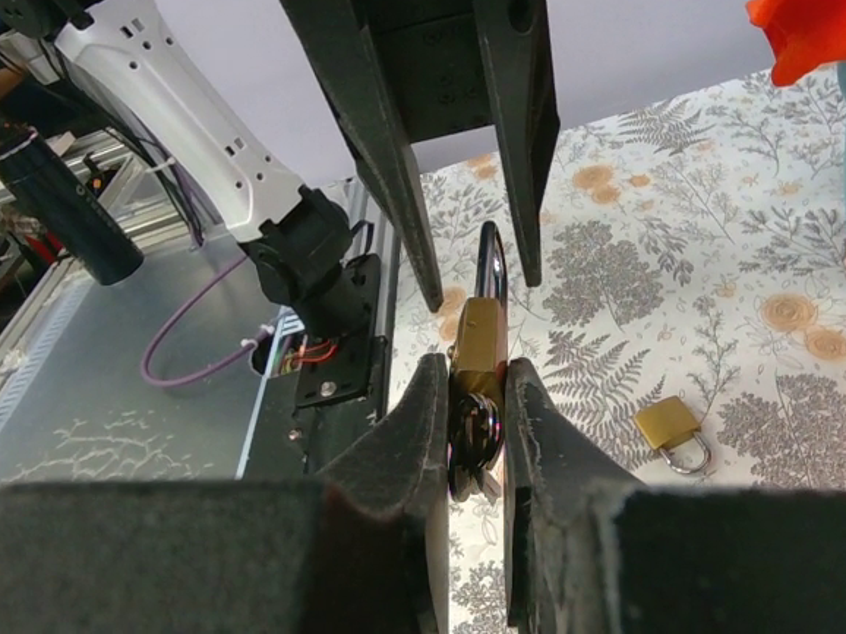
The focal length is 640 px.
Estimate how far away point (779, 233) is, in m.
0.55
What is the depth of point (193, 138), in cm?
48.1
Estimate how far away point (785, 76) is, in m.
0.35
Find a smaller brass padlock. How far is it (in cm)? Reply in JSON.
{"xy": [666, 422], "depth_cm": 44.0}
